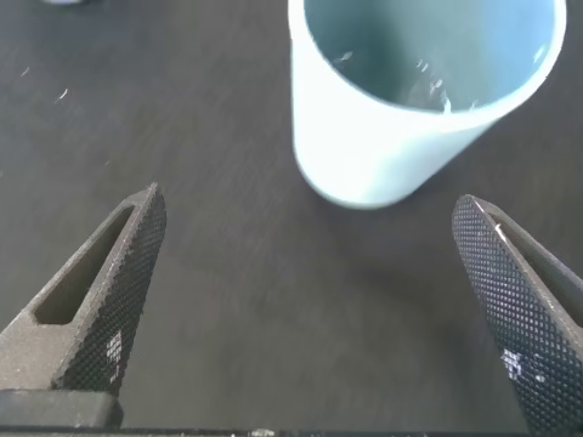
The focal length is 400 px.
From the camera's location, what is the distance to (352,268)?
7.40 inches

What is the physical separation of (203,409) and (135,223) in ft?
0.350

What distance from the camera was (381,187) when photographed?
158 mm

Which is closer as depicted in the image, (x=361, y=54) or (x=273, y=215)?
(x=361, y=54)

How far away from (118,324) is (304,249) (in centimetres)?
10.9

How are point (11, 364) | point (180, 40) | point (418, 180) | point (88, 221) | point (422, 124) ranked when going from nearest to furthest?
point (11, 364)
point (422, 124)
point (418, 180)
point (88, 221)
point (180, 40)

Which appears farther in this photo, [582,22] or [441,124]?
[582,22]

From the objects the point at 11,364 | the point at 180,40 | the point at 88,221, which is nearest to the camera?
the point at 11,364

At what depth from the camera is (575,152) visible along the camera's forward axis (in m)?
0.203

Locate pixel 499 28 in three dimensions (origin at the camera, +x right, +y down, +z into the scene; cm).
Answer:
(6.4, -5.8, 12.2)

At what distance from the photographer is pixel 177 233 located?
0.190 metres

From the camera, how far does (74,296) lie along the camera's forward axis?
8.9cm

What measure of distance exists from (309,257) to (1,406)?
0.138 meters

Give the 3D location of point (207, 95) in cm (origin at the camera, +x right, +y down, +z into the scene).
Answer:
(-4.4, -6.5, 20.6)

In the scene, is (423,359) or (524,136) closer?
(423,359)

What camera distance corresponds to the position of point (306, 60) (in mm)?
104

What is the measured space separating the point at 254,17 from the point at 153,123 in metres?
0.081

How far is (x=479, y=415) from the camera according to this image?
174mm

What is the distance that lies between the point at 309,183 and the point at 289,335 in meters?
0.073

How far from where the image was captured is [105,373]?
84mm

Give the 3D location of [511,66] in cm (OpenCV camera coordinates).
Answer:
(6.5, -4.5, 11.8)

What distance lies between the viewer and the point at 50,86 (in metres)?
0.207

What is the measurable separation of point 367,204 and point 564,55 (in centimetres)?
14.2
